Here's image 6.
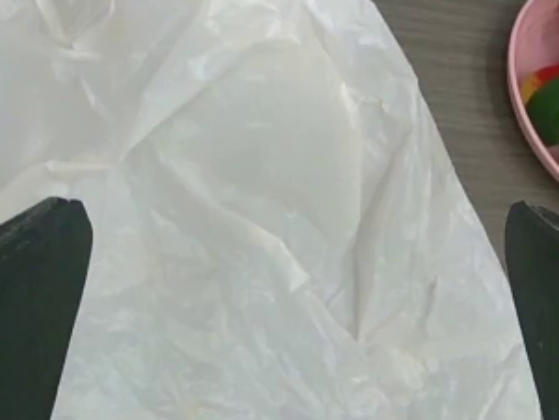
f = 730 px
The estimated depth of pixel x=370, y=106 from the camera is 32.2 cm.
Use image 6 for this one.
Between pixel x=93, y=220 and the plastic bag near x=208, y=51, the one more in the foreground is the plastic bag near x=208, y=51.
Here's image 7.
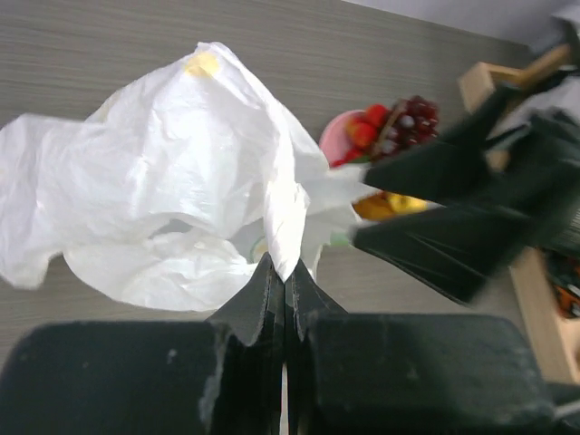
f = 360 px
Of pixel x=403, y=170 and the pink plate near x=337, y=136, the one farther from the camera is the pink plate near x=337, y=136.
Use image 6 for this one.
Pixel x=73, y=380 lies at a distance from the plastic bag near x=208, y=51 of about 15.6 cm.
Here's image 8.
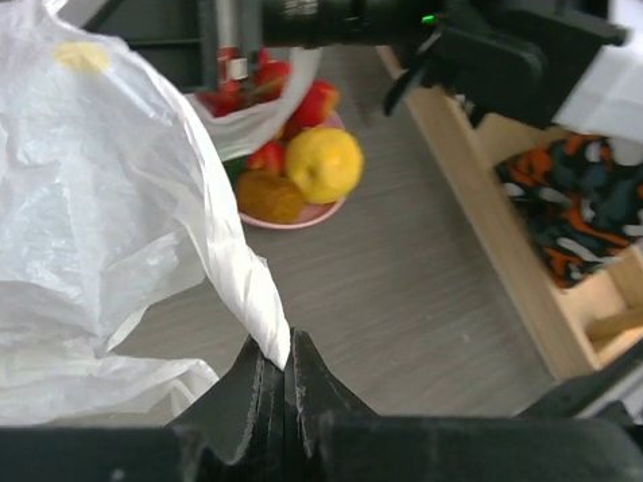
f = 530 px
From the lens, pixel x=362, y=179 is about 60.0 cm away.
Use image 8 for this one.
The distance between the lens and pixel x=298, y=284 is 49.7 cm.
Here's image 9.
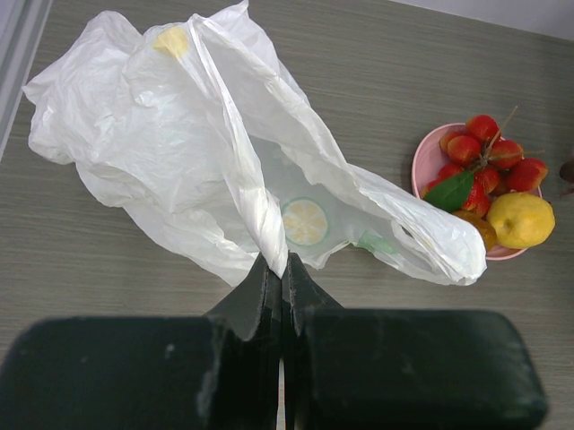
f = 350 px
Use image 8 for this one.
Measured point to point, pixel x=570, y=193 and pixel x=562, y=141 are 5.4 cm apart.
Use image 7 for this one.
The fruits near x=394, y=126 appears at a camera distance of 47.2 cm.
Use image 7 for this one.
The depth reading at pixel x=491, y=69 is 66.7 cm.
